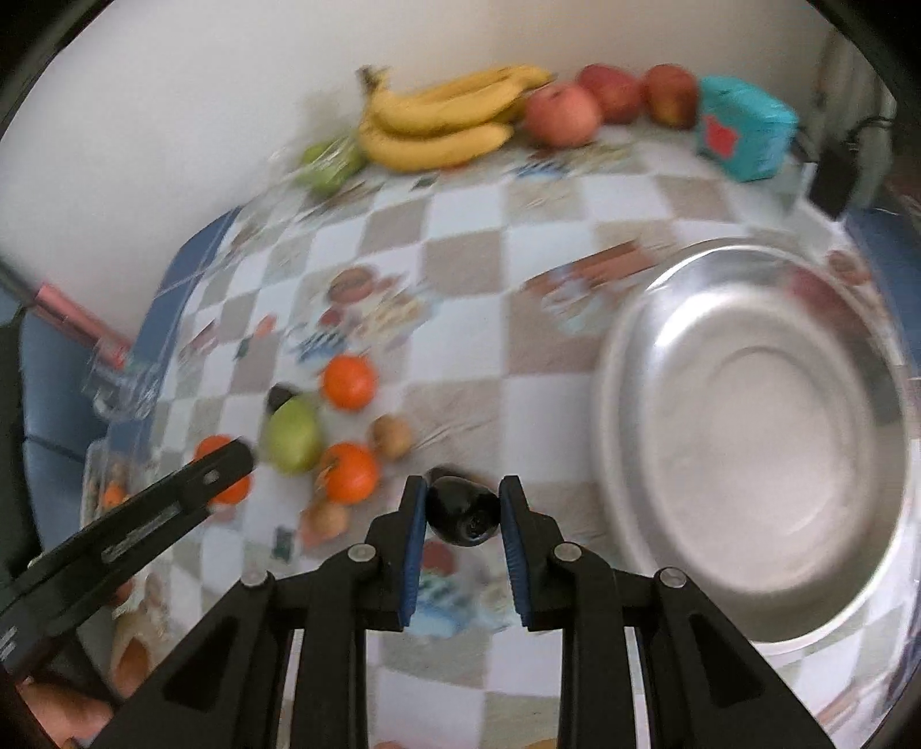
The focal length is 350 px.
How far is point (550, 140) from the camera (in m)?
0.263
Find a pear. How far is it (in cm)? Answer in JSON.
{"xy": [292, 441], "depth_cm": 20.7}
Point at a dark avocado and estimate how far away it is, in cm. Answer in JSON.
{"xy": [464, 511], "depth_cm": 10.9}
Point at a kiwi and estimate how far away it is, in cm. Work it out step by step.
Location: (392, 437)
Edges: (380, 417), (402, 457)
Apparent span = sqrt((402 - 380)^2 + (457 - 417)^2) = 46 px
True span ≈ 2.7 cm
Depth = focal length * true span / apparent span = 350 * 2.7 / 46 = 20.5 cm
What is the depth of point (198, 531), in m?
0.251
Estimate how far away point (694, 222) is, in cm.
20.5
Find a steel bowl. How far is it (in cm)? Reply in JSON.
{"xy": [760, 438], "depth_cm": 14.8}
